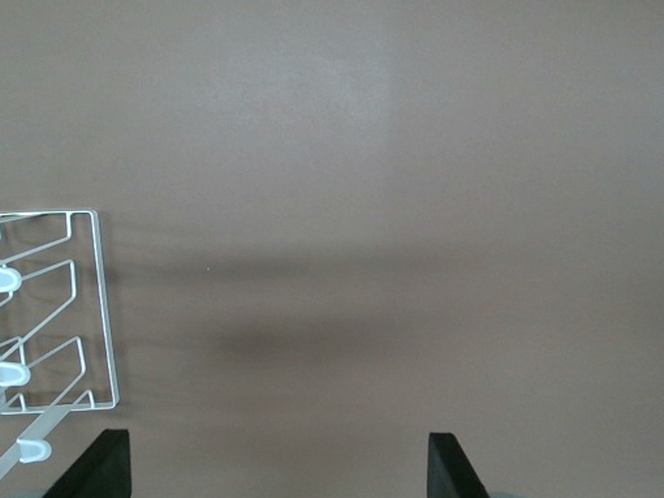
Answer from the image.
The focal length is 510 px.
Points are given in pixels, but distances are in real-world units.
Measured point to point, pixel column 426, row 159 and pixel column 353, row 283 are 155 mm apart.
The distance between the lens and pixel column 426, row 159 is 541 mm.
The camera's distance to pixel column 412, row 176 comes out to 544 mm.
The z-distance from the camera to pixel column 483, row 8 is 516 mm.
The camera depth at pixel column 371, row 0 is 508 mm.
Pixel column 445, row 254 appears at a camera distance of 562 mm.
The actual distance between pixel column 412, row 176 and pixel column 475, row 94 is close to 107 mm.
